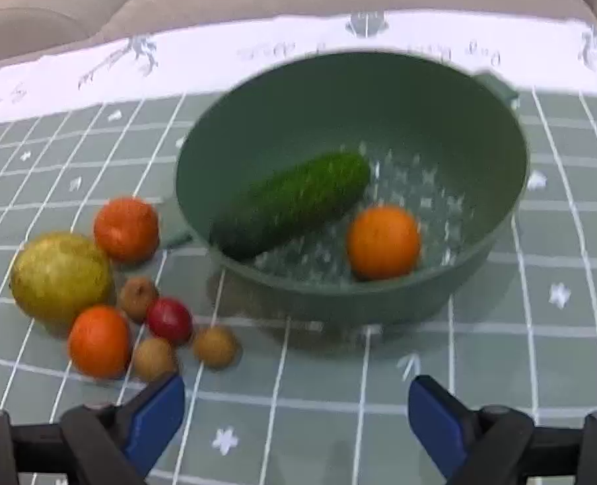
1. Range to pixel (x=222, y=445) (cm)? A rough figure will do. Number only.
25
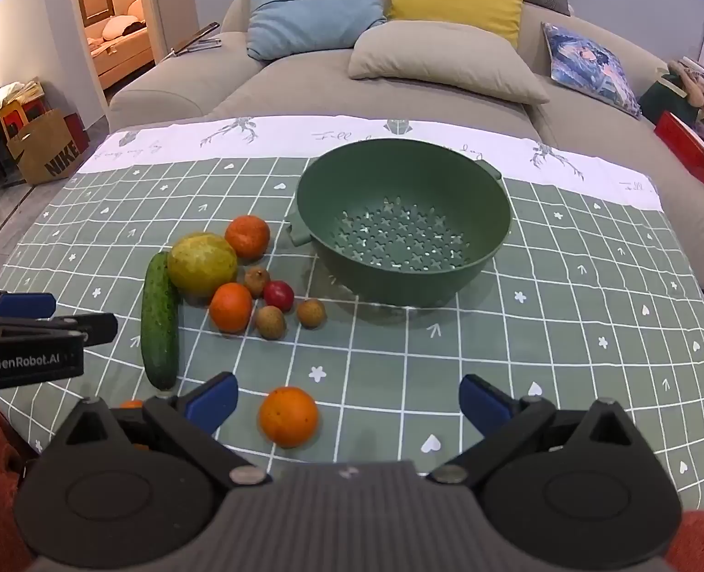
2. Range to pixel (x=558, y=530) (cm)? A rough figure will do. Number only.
4
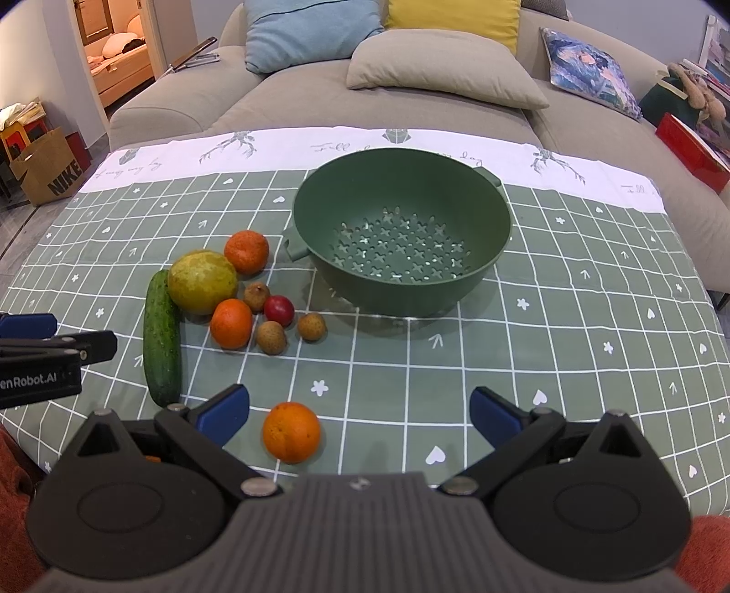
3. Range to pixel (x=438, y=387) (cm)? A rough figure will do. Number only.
27
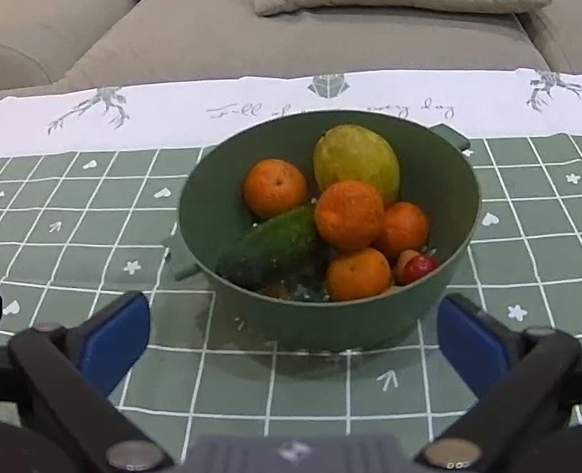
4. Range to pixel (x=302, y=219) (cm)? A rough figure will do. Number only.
36
